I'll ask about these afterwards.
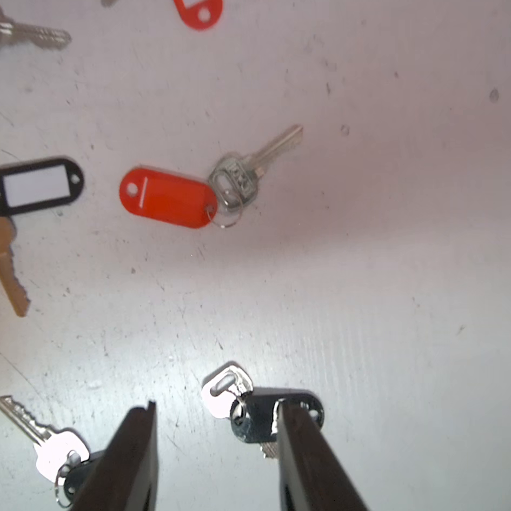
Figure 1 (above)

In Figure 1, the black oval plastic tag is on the left.
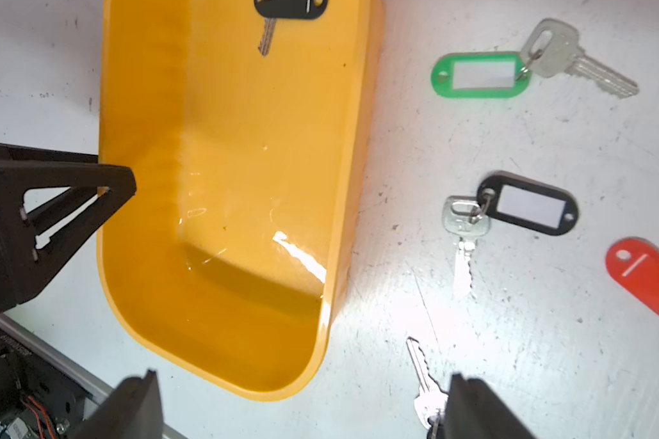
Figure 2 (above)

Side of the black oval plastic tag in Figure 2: right.
